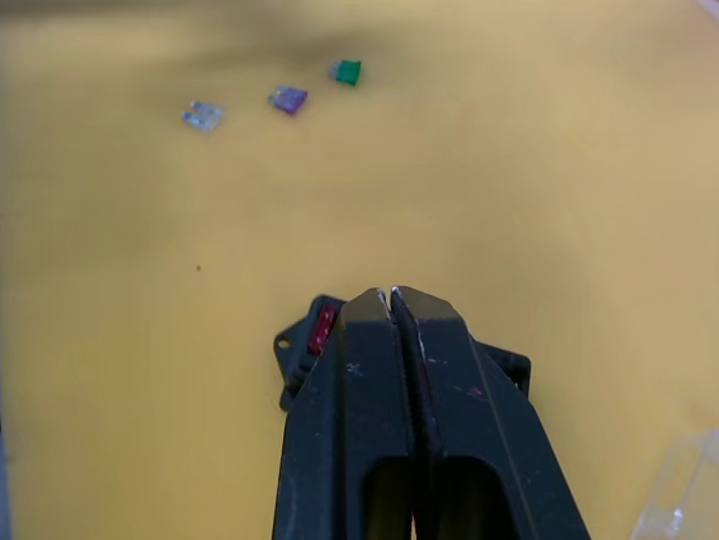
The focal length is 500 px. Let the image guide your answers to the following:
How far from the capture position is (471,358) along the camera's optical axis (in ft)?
0.230

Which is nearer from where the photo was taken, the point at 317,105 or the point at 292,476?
the point at 292,476

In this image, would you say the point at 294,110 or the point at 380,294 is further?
the point at 294,110

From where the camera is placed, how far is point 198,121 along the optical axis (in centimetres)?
26.8

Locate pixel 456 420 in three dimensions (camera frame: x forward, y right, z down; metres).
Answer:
(0.062, 0.012, 0.018)

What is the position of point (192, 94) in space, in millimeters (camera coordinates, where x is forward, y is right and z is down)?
(277, -94, -99)

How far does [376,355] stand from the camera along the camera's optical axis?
0.069m

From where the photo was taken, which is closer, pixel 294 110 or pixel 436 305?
pixel 436 305

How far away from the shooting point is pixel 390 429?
0.199 feet

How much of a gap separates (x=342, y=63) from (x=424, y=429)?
27.1 centimetres

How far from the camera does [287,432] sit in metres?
0.063

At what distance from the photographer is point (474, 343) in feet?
0.241

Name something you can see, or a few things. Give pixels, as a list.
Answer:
- clear cover (690, 506)

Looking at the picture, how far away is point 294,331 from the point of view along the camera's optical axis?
200mm

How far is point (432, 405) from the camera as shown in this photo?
0.063m

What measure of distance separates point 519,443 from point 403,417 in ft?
0.047

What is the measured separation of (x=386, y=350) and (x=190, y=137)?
9.07 inches

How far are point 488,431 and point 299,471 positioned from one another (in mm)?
23
